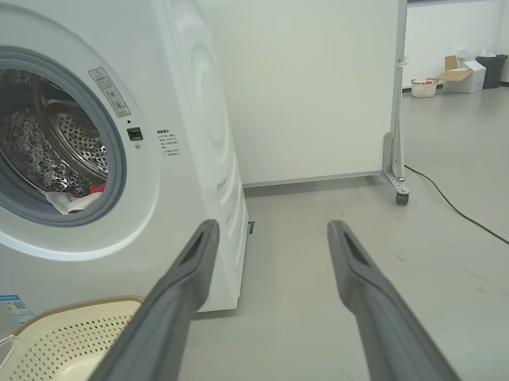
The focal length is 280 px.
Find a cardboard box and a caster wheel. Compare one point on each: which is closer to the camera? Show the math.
Cardboard box: at (462, 79), depth ≈ 267.7 cm
Caster wheel: at (401, 198), depth ≈ 97.8 cm
Depths: 97.8 < 267.7
Closer: caster wheel
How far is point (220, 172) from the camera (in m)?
0.655
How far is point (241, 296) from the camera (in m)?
0.745
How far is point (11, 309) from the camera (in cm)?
67.2
